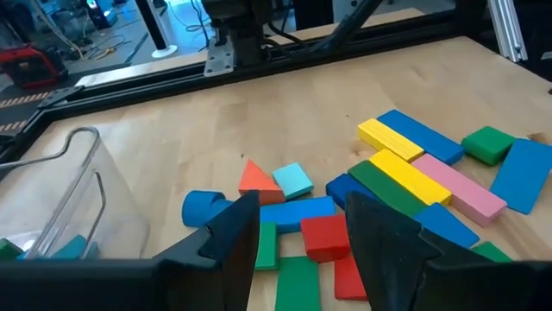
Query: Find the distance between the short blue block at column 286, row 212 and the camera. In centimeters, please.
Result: 23.9 cm, roughly.
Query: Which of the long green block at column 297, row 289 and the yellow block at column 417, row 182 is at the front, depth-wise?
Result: It looks like the long green block is nearer.
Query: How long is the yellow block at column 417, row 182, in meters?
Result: My estimate is 0.074 m.
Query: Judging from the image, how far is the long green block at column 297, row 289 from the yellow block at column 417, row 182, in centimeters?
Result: Somewhere around 13.6 cm.
